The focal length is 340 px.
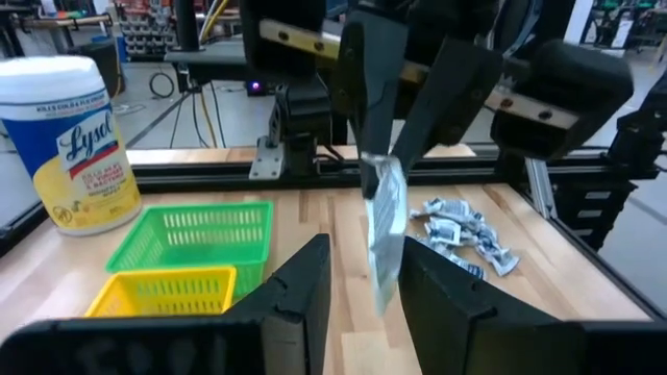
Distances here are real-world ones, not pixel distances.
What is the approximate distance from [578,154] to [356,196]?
1.494ft

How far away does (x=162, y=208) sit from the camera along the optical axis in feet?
1.347

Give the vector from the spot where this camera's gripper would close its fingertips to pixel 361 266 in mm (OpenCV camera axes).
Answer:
(19, 71, 294)

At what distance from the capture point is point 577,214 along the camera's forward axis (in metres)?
0.617

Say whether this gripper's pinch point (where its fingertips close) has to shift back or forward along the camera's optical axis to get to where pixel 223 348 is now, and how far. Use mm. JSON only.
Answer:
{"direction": "back", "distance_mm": 74}

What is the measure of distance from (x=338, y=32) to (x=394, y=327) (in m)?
0.271

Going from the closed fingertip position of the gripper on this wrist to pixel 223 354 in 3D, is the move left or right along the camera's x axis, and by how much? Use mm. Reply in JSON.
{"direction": "left", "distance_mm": 22}

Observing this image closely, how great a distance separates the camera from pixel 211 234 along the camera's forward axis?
425 millimetres

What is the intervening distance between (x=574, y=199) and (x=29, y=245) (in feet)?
2.760

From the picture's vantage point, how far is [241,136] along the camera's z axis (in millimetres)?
2860

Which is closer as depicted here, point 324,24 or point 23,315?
point 324,24

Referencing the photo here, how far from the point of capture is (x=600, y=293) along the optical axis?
37.0cm

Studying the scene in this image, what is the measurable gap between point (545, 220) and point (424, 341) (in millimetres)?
500

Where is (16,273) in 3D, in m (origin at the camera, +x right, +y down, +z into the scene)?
(-0.368, 0.095, 0.384)

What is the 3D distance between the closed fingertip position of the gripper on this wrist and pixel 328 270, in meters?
0.025

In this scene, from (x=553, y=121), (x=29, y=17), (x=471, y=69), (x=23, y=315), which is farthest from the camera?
(x=29, y=17)

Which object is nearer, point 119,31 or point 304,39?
point 304,39

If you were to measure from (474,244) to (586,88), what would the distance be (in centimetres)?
30.4

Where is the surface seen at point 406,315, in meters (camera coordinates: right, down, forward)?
(0.020, 0.035, 0.095)

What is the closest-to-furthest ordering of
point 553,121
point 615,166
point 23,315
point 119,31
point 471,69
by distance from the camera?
point 471,69, point 553,121, point 23,315, point 615,166, point 119,31

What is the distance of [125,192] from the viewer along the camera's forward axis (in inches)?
18.15

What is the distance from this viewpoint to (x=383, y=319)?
0.338 meters

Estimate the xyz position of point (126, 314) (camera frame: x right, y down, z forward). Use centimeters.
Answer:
(-19.4, 11.4, 30.8)

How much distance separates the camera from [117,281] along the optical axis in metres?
0.305

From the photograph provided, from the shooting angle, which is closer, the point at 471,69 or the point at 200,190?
the point at 471,69

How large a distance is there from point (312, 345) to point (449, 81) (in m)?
0.123

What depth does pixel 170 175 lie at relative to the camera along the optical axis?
574 mm
